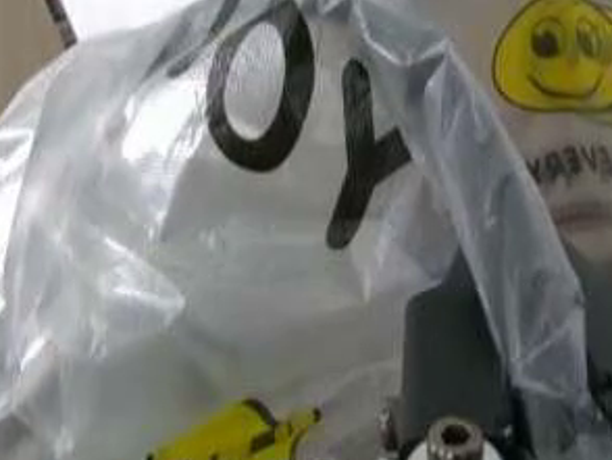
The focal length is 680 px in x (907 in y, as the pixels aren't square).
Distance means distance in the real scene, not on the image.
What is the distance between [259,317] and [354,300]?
21 millimetres

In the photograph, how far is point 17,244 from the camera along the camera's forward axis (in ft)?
0.569

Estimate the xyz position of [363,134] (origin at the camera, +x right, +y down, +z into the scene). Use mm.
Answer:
(12, -15, 141)

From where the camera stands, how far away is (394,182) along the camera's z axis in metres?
0.140

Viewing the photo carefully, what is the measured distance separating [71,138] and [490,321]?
0.358ft

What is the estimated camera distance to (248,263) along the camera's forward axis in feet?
0.485

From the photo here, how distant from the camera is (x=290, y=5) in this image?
0.472 feet

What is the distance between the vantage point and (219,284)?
14.9 centimetres

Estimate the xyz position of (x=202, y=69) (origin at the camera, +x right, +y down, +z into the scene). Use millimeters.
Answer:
(-21, -25, 151)

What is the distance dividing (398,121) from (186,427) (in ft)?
0.233

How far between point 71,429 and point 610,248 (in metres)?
0.364

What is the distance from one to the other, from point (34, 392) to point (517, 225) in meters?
0.113

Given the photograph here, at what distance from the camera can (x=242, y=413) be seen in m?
0.154

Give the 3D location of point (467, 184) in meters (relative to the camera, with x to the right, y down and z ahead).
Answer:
(0.028, -0.006, 0.113)

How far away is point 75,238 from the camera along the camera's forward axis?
164 millimetres

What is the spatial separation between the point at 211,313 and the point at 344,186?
0.114 ft

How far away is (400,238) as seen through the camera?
0.139m

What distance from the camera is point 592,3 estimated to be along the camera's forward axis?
37.0cm
